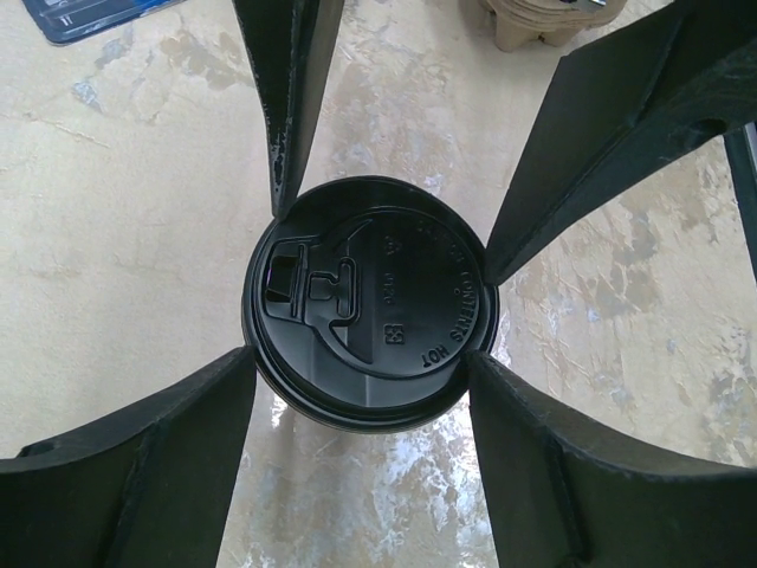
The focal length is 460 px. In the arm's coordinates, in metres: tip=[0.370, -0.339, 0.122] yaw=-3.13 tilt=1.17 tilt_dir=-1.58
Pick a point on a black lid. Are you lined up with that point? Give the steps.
Black lid: pixel (367, 302)
Where the gripper would land if it went straight down: (360, 363)
Gap right in the picture ≈ 0.002 m
Gap up in the picture ≈ 0.019 m
Picture right, in the arm's axes = (cos(yaw), sin(yaw)) = (cos(-3.13), sin(-3.13)) = (-1.000, -0.012)
Picture up, in the arm's axes = (-sin(yaw), cos(yaw)) = (0.012, -1.000)
Move = gap right × picture right + gap up × picture up = 0.002 × (-1.000, -0.012) + 0.019 × (0.012, -1.000) = (-0.002, -0.019) m
Goal = tip + move = (0.370, -0.339) + (-0.002, -0.019) = (0.368, -0.358) m
Length of the move = √((-0.002)² + (-0.019)²) = 0.019 m
Lined up (within 0.02 m)? 0.019 < 0.02, so yes
